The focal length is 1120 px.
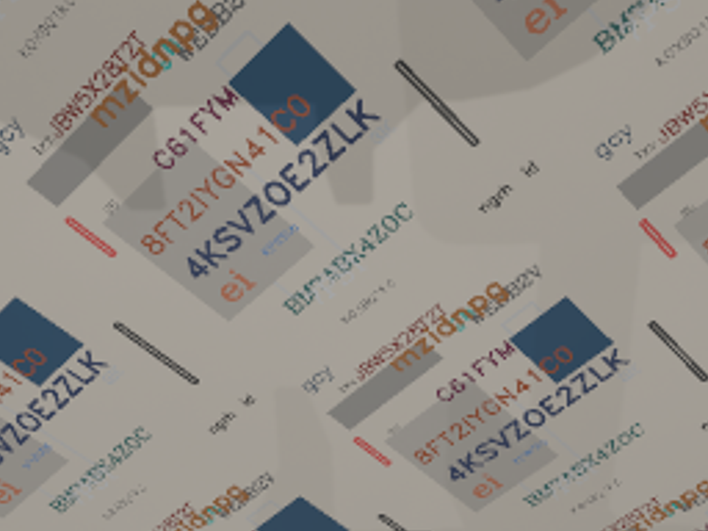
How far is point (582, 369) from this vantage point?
0.648ft

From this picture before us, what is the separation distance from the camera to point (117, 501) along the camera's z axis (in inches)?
8.32

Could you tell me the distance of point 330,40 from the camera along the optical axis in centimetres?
16.5

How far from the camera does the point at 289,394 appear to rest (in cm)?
19.9

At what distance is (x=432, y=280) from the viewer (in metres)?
0.187

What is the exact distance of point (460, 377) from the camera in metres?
0.198
